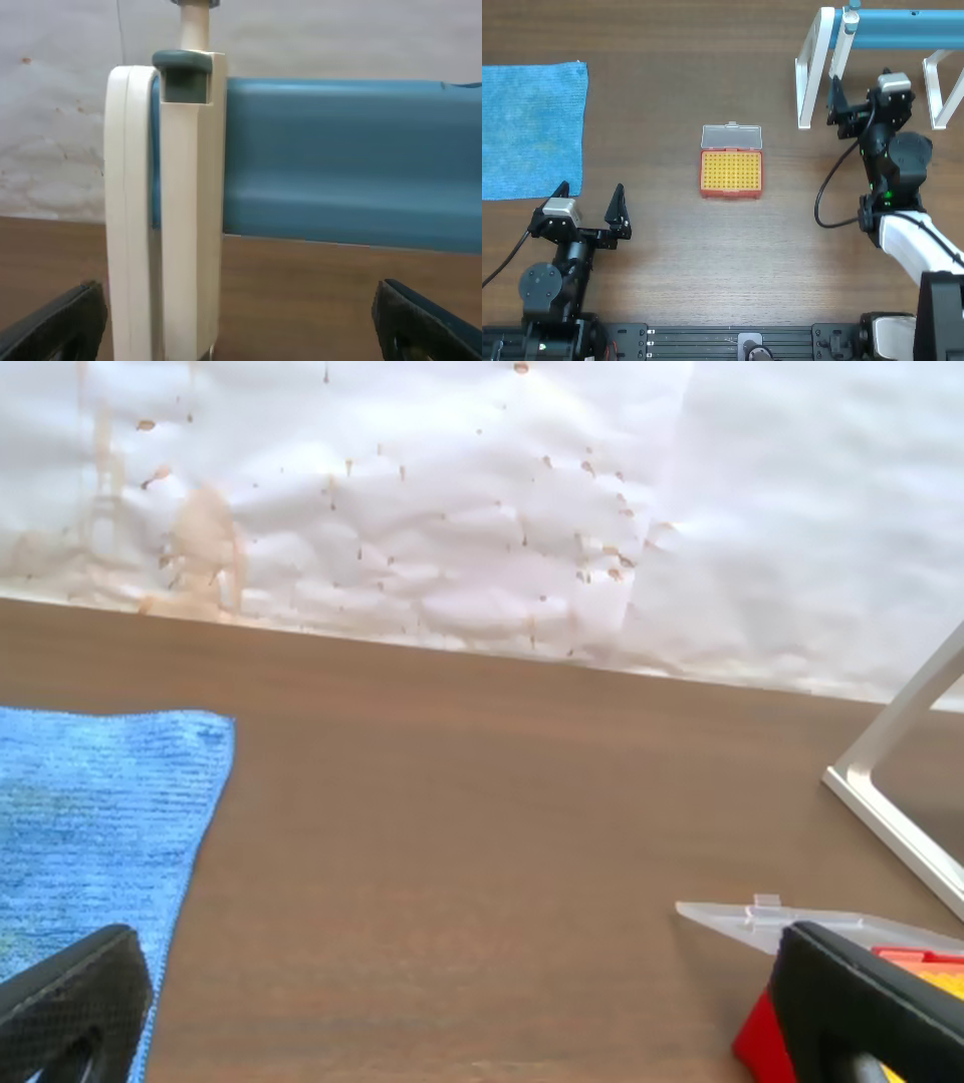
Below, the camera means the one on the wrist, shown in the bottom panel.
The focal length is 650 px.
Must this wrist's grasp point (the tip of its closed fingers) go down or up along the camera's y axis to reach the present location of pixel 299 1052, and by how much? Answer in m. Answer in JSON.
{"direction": "down", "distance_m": 0.099}

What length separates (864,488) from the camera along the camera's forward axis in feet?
2.105

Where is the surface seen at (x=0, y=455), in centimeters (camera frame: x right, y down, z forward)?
(-40.0, -22.1, 51.5)

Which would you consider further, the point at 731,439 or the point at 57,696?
the point at 731,439

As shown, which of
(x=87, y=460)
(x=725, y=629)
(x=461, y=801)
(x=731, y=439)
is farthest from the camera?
(x=725, y=629)

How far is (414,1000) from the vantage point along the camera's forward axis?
0.293 m

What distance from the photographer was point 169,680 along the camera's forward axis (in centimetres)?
49.2

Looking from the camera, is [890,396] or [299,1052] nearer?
[299,1052]

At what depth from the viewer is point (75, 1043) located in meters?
0.081

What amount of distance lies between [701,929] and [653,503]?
401 mm

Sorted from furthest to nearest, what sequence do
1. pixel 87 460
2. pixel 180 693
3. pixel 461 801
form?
pixel 87 460, pixel 180 693, pixel 461 801

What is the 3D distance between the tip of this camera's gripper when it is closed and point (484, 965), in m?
0.238

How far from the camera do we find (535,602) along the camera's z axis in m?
0.640

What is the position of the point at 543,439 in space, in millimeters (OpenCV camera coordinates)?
(53, -247, 573)

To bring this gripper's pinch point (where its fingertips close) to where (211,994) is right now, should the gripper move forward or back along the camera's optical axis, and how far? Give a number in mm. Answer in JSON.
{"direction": "forward", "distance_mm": 178}

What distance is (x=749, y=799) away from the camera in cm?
51.0

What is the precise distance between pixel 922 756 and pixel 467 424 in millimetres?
525

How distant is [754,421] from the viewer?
595 millimetres

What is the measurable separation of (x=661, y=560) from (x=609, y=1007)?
453 mm

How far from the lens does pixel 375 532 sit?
0.590 meters

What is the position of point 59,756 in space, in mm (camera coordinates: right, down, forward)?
(-258, 22, 381)

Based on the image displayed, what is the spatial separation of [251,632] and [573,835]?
1.173 ft

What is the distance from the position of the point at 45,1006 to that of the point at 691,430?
0.639m

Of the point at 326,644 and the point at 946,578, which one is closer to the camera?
the point at 326,644

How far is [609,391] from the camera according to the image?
564 millimetres

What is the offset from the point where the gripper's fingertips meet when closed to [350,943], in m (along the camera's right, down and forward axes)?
(-0.059, 0.072, 0.216)

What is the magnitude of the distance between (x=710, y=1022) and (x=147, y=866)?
0.289 meters
